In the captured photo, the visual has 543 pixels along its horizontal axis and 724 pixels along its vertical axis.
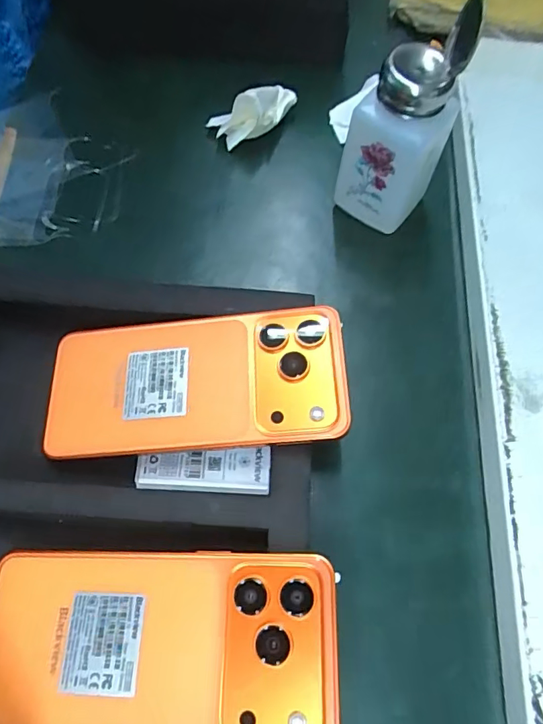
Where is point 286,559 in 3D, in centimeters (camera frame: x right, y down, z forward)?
(0.7, 9.0, 22.0)

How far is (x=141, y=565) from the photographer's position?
0.748 feet

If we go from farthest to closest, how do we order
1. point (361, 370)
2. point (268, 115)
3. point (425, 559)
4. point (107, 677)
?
point (268, 115) > point (361, 370) > point (425, 559) > point (107, 677)

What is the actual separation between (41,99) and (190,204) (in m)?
0.141

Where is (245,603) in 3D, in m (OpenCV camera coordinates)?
(-0.011, 0.106, 0.213)

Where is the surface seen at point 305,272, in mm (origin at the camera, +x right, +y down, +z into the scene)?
(24, -62, 334)

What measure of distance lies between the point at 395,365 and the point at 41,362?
21.6cm

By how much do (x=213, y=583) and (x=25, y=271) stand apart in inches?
8.70

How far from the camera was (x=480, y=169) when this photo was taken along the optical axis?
13.89 inches

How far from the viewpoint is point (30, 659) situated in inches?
8.56

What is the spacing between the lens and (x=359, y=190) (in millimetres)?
329

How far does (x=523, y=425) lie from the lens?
0.272m

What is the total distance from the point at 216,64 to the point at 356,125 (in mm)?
206

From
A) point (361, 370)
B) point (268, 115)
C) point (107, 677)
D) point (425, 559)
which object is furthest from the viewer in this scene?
point (268, 115)

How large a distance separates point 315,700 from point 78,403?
0.187 metres

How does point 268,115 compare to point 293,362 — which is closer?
point 293,362

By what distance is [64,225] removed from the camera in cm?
33.3

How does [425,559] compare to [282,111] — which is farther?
[282,111]

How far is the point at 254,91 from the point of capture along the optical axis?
346 mm

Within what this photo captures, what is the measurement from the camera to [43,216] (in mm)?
329

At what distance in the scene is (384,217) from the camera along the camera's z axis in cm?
33.5

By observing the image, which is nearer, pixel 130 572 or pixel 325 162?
pixel 130 572

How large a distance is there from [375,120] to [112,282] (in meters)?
0.184
